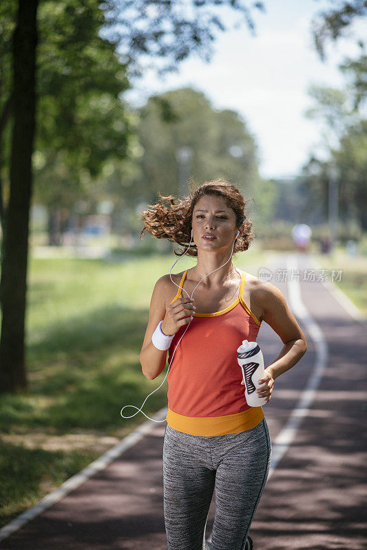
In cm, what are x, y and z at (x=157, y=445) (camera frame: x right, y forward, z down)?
(-29, 793, 188)

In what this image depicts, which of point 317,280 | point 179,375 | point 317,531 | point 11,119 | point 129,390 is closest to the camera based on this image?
point 179,375

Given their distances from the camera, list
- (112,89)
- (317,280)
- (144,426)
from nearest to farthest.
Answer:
(317,280) → (144,426) → (112,89)

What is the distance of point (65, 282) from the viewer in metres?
31.4

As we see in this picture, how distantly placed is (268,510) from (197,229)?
344 cm

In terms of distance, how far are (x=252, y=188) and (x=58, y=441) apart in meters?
56.2

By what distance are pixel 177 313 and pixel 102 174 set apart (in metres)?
17.0

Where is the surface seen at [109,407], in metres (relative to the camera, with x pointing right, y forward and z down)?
(-1.01, 9.80, 1.80)

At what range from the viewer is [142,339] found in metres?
16.2

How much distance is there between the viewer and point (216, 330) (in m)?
3.10

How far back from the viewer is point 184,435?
3.15 meters

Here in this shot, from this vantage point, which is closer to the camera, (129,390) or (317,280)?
(317,280)

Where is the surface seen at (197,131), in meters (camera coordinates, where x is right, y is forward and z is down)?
(1.07, 56.19, -11.20)

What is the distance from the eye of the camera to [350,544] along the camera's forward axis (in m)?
5.15

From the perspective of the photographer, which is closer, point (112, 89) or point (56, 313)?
point (112, 89)

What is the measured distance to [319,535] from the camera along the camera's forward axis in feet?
17.5

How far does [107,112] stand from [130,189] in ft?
134

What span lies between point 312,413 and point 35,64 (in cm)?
598

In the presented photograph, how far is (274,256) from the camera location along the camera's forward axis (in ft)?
181

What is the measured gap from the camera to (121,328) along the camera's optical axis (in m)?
17.8

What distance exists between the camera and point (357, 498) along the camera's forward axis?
614 centimetres

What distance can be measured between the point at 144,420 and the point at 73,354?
16.7 feet

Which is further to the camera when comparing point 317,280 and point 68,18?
point 68,18
